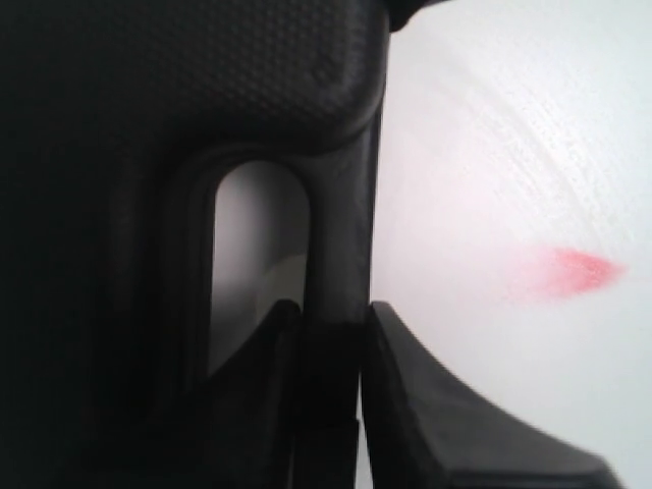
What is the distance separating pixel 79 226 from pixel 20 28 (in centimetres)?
3.5

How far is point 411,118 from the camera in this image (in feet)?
0.43

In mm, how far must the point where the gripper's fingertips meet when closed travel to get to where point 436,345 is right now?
36

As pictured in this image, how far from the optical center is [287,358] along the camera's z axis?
90mm

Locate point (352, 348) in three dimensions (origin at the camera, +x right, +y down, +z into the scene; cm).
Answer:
(0.5, 2.3, 9.2)

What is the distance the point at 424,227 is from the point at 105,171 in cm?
8.1

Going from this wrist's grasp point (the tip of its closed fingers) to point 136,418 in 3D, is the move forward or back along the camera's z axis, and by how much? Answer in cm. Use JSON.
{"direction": "back", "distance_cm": 2.0}

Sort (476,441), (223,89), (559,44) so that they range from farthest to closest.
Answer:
(559,44)
(223,89)
(476,441)

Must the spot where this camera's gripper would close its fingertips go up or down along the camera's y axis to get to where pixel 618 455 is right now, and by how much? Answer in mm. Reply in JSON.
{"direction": "down", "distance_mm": 33}

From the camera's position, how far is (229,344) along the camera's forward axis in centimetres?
13.8

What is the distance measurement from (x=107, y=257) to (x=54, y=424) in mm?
35

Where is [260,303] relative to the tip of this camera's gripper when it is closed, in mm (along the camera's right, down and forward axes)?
(-19, -12, 16)

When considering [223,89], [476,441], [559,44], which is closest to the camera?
[476,441]

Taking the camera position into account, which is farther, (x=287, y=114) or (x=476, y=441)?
(x=287, y=114)

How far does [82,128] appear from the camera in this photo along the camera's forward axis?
0.289ft

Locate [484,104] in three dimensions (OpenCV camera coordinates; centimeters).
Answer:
(4.2, -3.2, 13.2)

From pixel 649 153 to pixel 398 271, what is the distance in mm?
74

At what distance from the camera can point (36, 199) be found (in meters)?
0.09

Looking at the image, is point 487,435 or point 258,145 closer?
point 487,435

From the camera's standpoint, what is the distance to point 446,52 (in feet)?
0.43

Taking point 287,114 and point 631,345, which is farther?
point 631,345

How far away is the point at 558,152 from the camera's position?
13.5 cm

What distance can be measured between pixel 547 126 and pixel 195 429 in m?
0.12

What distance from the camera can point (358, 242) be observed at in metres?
0.10

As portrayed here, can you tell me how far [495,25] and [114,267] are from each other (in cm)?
10.8

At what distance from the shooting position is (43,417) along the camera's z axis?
0.10 metres

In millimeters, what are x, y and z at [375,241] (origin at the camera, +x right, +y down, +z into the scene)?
(14, 5, 136)
